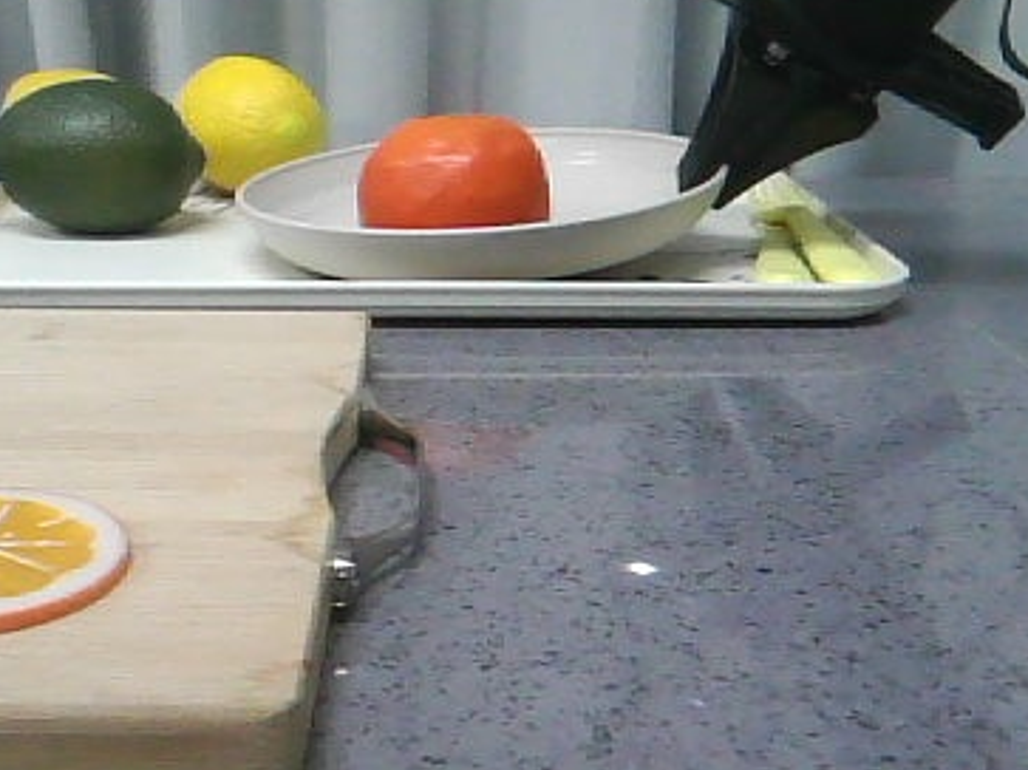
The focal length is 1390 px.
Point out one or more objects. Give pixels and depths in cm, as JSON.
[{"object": "green lime", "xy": [66, 159], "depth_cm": 57.2}]
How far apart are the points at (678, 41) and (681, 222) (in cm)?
32.6
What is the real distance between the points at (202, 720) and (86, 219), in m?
0.407
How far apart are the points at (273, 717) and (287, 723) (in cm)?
0.3
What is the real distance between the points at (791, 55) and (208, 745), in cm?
37.6
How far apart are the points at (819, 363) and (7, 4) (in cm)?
53.8
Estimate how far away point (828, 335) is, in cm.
48.3
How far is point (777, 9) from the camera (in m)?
0.488
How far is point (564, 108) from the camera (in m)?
0.749
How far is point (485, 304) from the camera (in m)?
0.481
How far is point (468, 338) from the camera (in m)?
0.487
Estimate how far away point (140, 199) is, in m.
0.583
